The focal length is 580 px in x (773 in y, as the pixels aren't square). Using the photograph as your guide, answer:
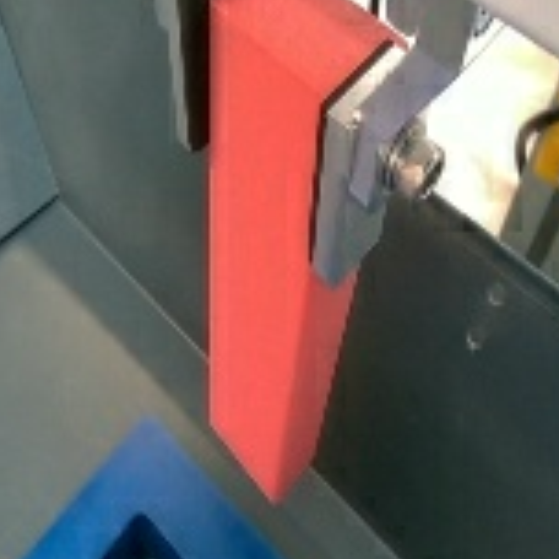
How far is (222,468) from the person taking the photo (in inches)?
13.42

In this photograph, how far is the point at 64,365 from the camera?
367 millimetres

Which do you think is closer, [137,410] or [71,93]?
[137,410]

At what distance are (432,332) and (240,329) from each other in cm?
12.3

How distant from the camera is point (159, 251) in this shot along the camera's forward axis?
1.241 feet

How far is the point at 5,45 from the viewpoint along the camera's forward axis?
418mm

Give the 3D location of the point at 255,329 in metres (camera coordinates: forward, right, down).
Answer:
(0.180, -0.008, 0.012)

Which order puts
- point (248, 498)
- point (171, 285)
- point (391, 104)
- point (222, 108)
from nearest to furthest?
point (391, 104)
point (222, 108)
point (248, 498)
point (171, 285)

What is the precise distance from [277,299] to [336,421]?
173mm

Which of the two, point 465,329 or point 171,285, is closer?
point 465,329

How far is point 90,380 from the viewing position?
0.362m

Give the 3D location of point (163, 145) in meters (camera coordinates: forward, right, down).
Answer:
(0.347, -0.071, -0.061)

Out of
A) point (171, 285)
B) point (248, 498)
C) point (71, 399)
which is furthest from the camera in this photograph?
point (171, 285)

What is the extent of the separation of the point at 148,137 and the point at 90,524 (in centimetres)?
17.5

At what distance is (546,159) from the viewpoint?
10.57 inches

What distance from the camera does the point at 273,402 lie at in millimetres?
192

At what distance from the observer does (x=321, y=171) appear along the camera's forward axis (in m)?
0.126

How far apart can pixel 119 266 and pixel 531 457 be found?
280 millimetres

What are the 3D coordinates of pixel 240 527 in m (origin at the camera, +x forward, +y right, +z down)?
(0.274, -0.019, 0.090)

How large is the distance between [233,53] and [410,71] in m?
0.042

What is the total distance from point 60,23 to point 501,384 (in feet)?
1.035

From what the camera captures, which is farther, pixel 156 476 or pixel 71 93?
pixel 71 93

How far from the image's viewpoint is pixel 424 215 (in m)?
0.262
